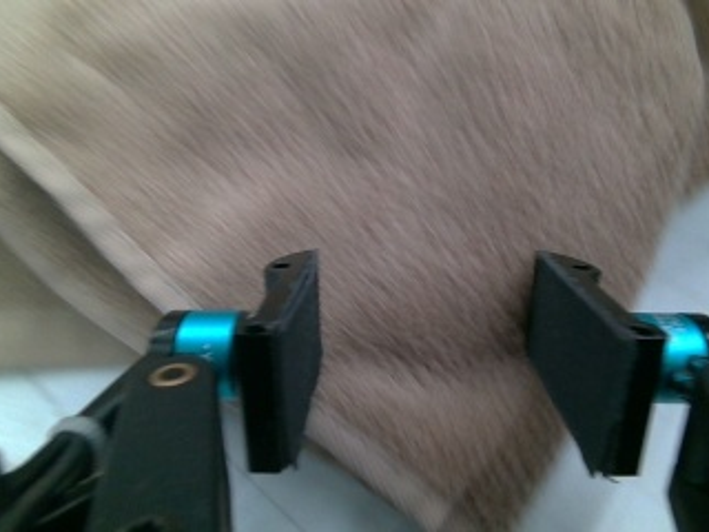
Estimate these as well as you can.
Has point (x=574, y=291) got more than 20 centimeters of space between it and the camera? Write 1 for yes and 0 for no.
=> 0
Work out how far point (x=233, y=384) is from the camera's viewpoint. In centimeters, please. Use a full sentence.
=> The camera is separated from point (x=233, y=384) by 8.1 centimeters.
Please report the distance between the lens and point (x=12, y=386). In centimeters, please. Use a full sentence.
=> The depth of point (x=12, y=386) is 13.2 centimeters.
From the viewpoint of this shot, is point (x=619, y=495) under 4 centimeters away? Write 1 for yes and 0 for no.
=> 0
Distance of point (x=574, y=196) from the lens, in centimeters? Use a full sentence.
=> Looking through the camera, point (x=574, y=196) is about 12.5 centimeters away.
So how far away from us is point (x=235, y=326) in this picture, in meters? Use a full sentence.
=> The camera sees point (x=235, y=326) at a depth of 0.081 meters.
